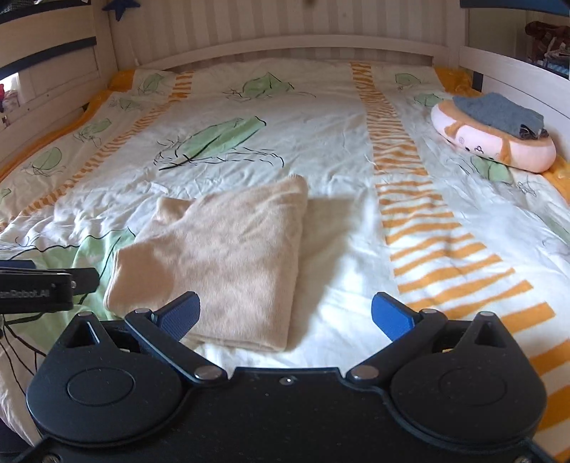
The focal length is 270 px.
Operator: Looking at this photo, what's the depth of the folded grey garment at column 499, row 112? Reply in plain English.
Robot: The estimated depth of the folded grey garment at column 499, row 112 from the camera is 44.7 centimetres.
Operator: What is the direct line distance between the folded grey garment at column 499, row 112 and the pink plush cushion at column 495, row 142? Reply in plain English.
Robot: The actual distance between the folded grey garment at column 499, row 112 and the pink plush cushion at column 495, row 142 is close to 14.5 centimetres.
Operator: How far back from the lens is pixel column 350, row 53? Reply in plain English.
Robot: Looking through the camera, pixel column 350, row 53 is about 109.4 centimetres away.
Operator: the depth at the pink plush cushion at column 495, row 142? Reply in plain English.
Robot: As far as I can tell, the pink plush cushion at column 495, row 142 is 40.5 centimetres from the camera.
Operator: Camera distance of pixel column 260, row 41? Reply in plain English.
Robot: The range from the camera to pixel column 260, row 41 is 105.5 centimetres.
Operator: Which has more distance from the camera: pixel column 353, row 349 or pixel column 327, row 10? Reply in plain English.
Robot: Depth comparison of pixel column 327, row 10 and pixel column 353, row 349: the farther is pixel column 327, row 10.
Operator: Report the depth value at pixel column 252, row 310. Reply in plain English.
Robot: As far as I can tell, pixel column 252, row 310 is 21.6 centimetres from the camera.
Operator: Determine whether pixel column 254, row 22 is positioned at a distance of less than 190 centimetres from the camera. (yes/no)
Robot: yes
